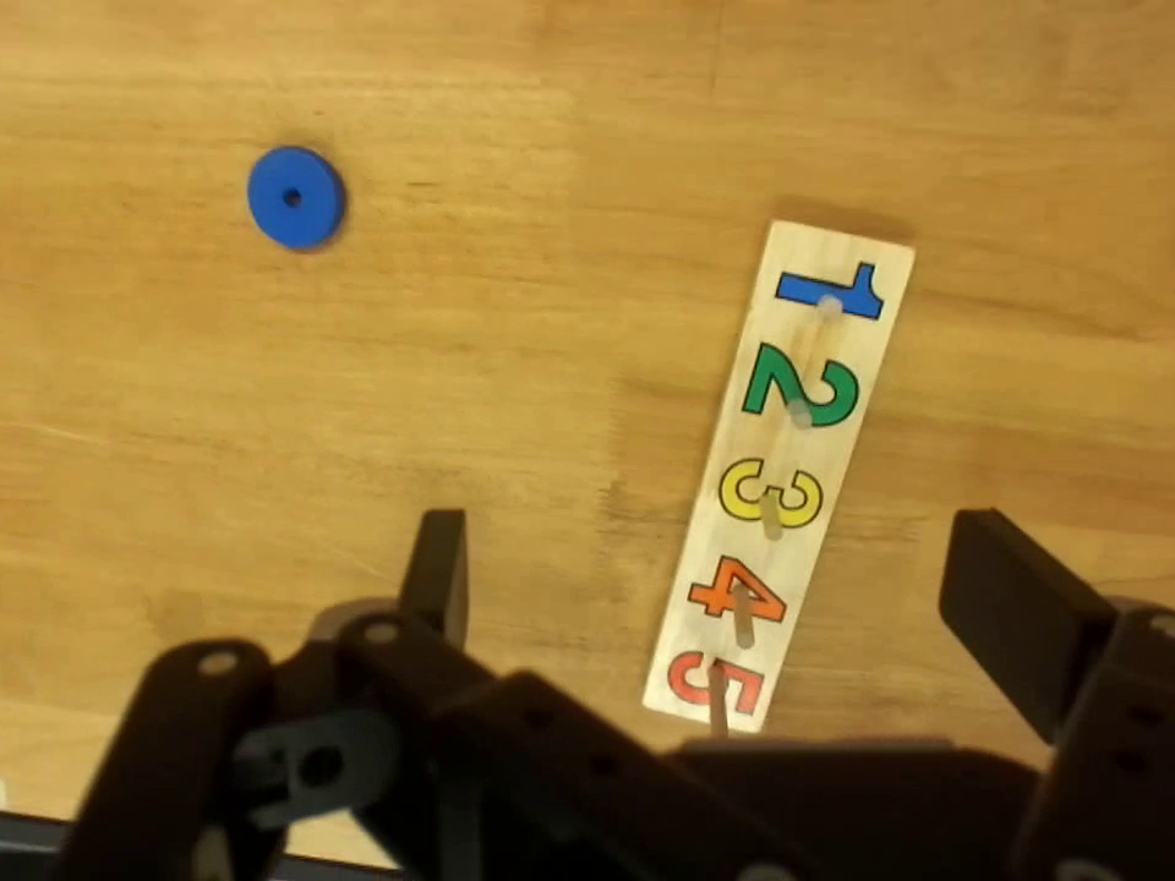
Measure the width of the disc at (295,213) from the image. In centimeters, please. Close to 4.1 cm.
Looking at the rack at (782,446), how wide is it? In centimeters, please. I'd say 5.5 cm.
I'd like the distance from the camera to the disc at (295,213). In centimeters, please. Around 36.1 cm.
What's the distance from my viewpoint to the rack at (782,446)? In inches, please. About 14.3 in.
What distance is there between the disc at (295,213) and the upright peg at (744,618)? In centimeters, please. The distance is about 25.2 cm.
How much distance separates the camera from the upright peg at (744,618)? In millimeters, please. Looks like 388 mm.
